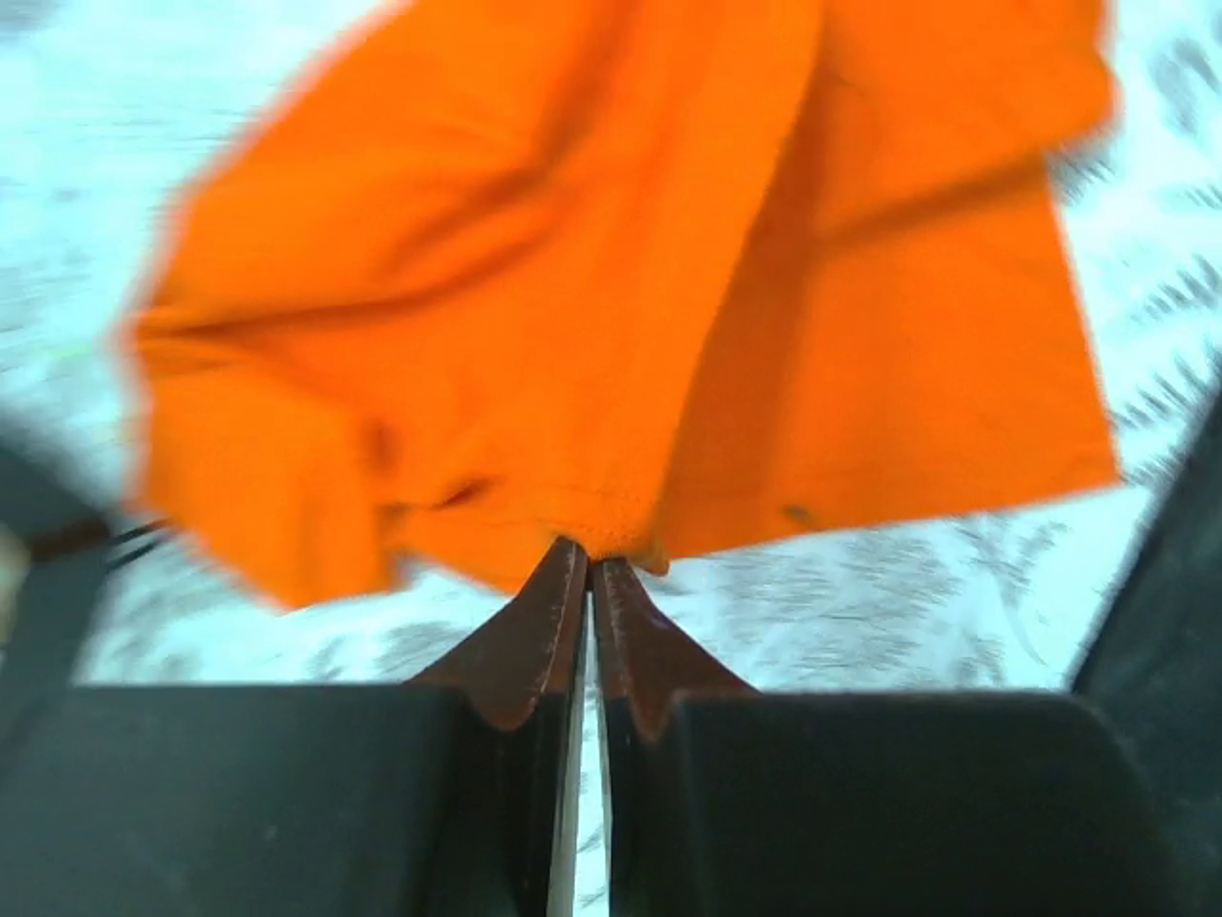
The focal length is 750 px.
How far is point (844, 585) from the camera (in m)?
0.273
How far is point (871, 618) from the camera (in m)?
0.273
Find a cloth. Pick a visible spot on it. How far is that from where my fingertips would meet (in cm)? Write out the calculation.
Where the fingertips would meet: pixel (589, 556), depth ~ 14.9 cm
Cloth: pixel (676, 277), depth ~ 25.1 cm
Forward = object depth - fingertip depth = 25.1 - 14.9 = 10.2 cm
Right of the fingertips ~ 2.8 cm
Down from the fingertips ~ -8.1 cm
Distance = sqrt(forward**2 + right**2 + down**2) = sqrt(10.2**2 + 2.8**2 + (-8.1)**2) = 13.3 cm
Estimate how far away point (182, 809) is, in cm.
3.0
